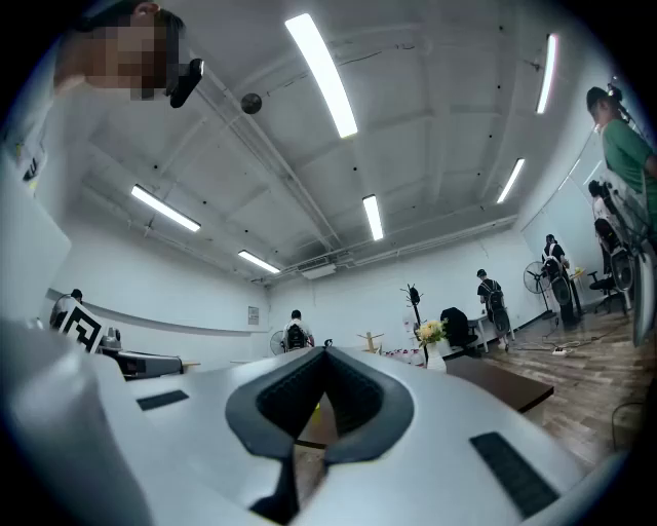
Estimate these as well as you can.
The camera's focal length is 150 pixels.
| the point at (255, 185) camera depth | 7.3 ft |
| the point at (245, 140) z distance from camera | 5.0 ft |
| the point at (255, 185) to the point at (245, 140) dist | 2.5 ft |
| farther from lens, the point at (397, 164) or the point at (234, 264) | the point at (234, 264) |
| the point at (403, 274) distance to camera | 12.0 ft |
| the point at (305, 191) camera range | 8.1 ft |
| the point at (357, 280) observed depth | 13.5 ft |
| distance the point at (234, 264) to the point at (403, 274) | 14.2 ft |
